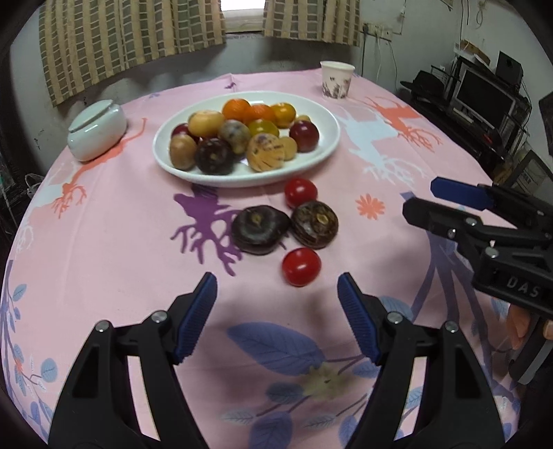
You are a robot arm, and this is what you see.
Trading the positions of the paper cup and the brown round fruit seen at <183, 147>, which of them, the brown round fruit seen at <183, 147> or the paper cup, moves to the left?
the paper cup
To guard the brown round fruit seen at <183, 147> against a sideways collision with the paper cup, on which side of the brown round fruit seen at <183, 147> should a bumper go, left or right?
right
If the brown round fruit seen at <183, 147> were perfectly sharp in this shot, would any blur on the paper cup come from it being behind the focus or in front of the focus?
behind the focus
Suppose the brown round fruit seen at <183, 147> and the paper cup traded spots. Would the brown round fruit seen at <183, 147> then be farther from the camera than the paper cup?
yes
